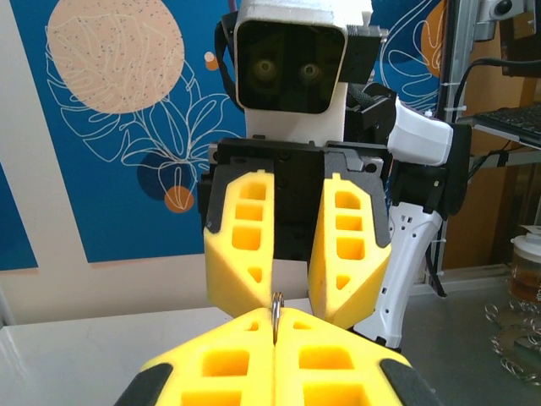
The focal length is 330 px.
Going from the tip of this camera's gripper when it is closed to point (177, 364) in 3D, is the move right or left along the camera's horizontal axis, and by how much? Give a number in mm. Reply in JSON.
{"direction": "left", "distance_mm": 20}

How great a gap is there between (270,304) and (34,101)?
720 millimetres

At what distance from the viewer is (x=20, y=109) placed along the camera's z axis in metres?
0.627

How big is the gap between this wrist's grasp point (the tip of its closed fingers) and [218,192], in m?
0.062

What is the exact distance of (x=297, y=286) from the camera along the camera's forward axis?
0.794m

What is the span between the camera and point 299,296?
31.54 inches

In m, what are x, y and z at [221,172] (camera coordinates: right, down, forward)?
(-0.021, -0.013, 0.143)

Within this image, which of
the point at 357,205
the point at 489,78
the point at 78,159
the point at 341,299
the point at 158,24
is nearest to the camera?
the point at 341,299

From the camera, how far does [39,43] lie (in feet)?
1.927

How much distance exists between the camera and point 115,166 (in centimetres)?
67.4

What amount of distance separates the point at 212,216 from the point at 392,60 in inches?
24.64

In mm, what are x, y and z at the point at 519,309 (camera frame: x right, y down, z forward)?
(508, 220, 672)

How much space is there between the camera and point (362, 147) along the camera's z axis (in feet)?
0.571

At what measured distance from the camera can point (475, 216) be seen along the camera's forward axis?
986 mm

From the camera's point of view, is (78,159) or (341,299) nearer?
(341,299)

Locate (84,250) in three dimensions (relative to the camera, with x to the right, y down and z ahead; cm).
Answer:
(-41.5, 10.8, 73.5)

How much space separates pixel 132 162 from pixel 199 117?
0.547 ft

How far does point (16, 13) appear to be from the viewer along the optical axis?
569 millimetres

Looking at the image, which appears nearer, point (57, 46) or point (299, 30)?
point (299, 30)

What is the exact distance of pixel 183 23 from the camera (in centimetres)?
58.7

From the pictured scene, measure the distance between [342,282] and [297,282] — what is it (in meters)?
0.695

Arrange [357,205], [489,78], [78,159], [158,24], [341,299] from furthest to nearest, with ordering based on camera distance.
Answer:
1. [489,78]
2. [78,159]
3. [158,24]
4. [357,205]
5. [341,299]

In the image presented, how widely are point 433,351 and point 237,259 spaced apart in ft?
2.063

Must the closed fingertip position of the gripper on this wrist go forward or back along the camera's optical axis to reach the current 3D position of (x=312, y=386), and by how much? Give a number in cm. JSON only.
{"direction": "back", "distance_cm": 3.5}

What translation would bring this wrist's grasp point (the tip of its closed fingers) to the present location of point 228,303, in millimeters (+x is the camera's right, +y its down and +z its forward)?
(-17, 1, 25)

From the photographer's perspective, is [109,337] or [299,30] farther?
[109,337]

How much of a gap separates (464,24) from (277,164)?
62.3 centimetres
